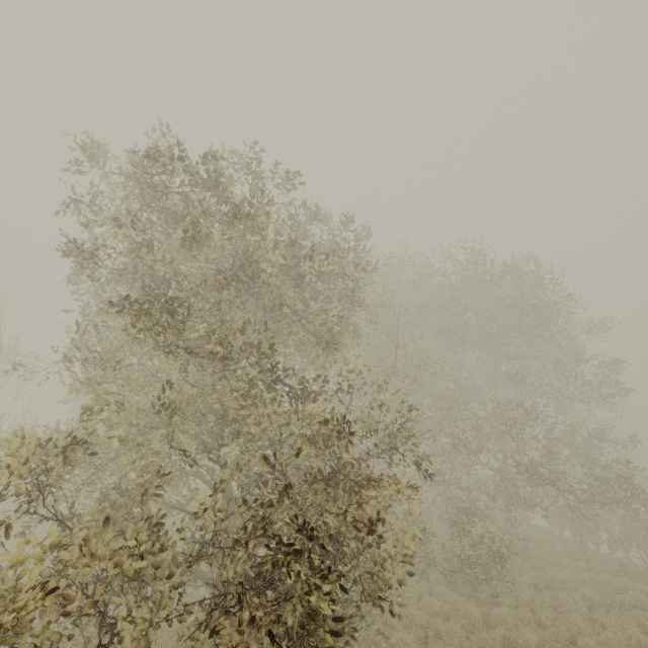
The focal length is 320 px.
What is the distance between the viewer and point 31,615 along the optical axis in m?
2.77

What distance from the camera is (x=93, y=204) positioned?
5.97 metres

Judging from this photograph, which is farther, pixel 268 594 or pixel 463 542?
pixel 463 542

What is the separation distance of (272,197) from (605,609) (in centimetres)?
1621

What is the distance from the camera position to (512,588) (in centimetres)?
1141

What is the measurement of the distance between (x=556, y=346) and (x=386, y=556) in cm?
1789

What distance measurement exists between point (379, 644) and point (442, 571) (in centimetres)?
489

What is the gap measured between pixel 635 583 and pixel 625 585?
78 centimetres

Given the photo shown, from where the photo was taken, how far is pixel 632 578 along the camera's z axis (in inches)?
489

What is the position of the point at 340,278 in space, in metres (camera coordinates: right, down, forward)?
(0.43, -1.17, 8.42)

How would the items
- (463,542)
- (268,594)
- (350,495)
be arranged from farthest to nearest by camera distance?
1. (463,542)
2. (350,495)
3. (268,594)

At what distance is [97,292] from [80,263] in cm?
383

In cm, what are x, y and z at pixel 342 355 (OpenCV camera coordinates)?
(61, 103, 1048)

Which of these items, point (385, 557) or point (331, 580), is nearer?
point (331, 580)

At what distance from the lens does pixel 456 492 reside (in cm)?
1425

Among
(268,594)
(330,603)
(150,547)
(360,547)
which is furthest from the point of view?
(360,547)

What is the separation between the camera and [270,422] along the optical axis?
5.11m

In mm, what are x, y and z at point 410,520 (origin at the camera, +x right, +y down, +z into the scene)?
(3476, 7906, 13008)

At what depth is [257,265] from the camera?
6.48 meters

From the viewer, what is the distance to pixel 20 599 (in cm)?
268

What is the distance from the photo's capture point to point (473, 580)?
12.1m

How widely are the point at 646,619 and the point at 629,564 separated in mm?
3557
